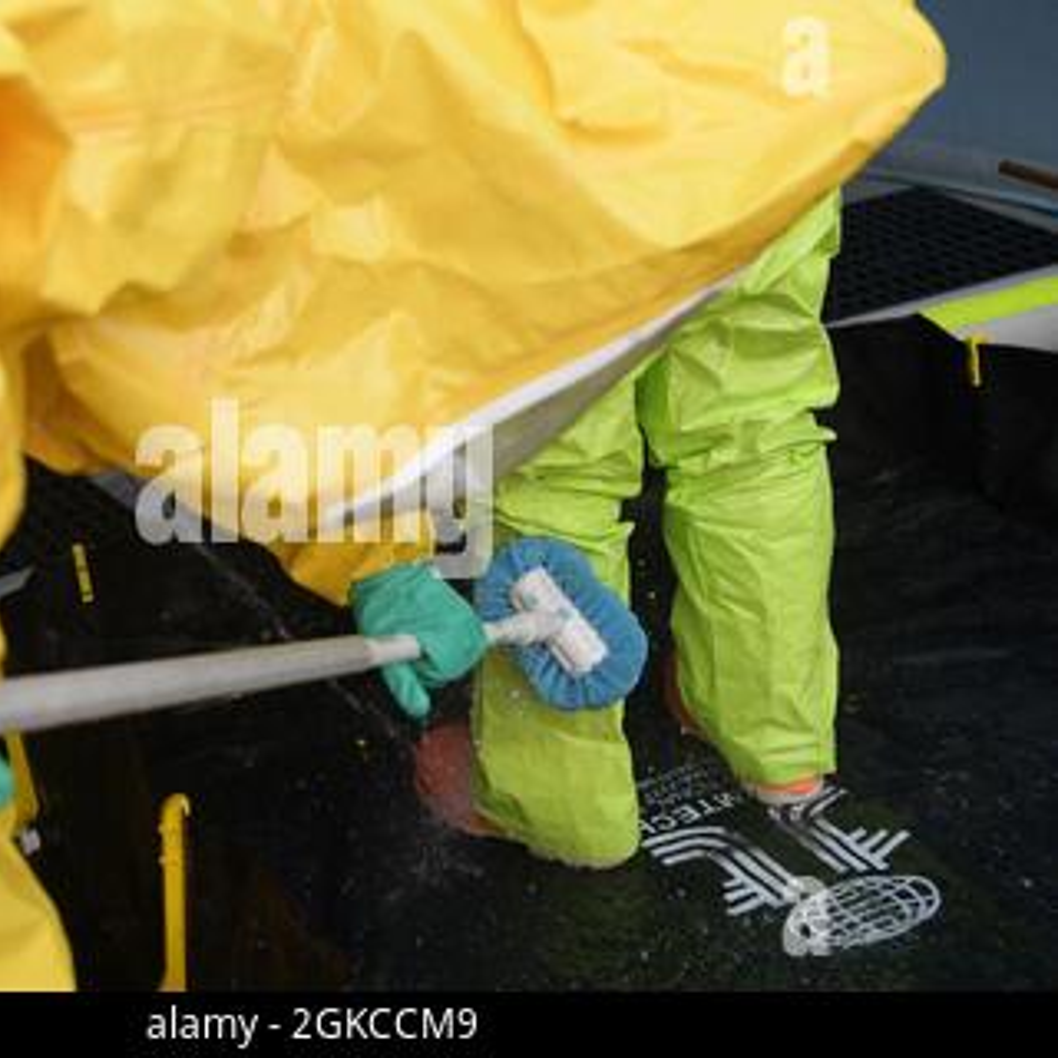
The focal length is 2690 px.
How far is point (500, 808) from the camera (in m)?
2.861
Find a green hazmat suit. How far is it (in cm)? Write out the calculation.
Pixel: (712, 550)
Edge pixels: (580, 861), (831, 200)
Size in pixels = sqrt((831 - 580)^2 + (861 - 200)^2) = 707 px
Actual size: about 74.2 cm
Depth = focal length * actual size / size in pixels = 2690 * 74.2 / 707 = 282.3 cm
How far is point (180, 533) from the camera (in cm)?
313.9
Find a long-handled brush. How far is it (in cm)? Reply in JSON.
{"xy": [514, 606], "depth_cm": 270.4}
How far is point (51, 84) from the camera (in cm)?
194.7
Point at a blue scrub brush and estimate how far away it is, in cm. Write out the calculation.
Pixel: (580, 629)
Edge pixels: (507, 547), (623, 695)
Size in pixels = sqrt((623 - 507)^2 + (695 - 547)^2) = 188 px
Actual size: about 18.7 cm
Depth = focal length * actual size / size in pixels = 2690 * 18.7 / 188 = 267.6 cm
